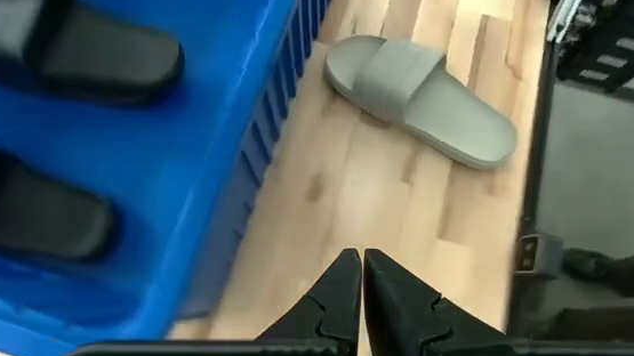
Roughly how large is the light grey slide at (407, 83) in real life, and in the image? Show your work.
Real size ≈ 25.4 cm
Endpoints: (336, 44), (515, 143)
Size in pixels = √((515 − 336)² + (143 − 44)²) = 205 px
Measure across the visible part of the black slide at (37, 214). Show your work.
Real size ≈ 9.0 cm
Endpoints: (33, 254), (43, 175)
Size in pixels = √((43 − 33)² + (254 − 175)²) = 80 px
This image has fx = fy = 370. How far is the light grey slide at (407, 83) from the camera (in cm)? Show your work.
Depth = focal length × real size / size in pixels = 370 × 25.4 / 205 = 45.8 cm
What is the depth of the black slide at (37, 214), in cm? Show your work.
Depth = focal length × real size / size in pixels = 370 × 9.0 / 80 = 41.6 cm
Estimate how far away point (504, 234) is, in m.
0.446
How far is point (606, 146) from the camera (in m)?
1.390
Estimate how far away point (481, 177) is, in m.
0.462
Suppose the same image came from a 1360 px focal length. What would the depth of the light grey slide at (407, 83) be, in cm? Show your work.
Depth = focal length × real size / size in pixels = 1360 × 25.4 / 205 = 168.5 cm
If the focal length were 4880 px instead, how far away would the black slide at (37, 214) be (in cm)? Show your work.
Depth = focal length × real size / size in pixels = 4880 × 9.0 / 80 = 549.0 cm
